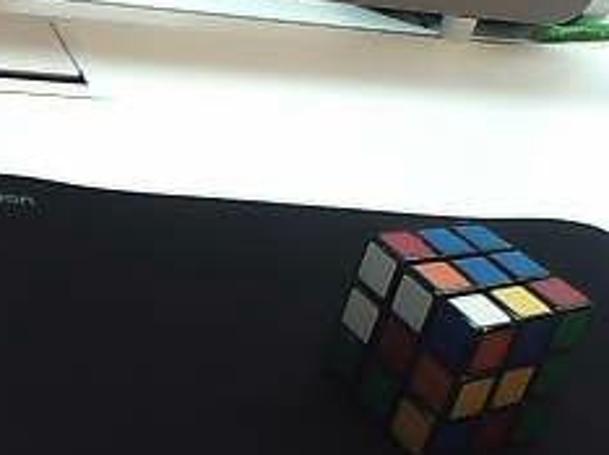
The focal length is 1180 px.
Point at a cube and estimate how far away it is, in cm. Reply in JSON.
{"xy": [456, 331], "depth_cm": 38.0}
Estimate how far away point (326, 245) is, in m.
0.518
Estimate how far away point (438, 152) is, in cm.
65.1
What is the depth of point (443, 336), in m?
0.384
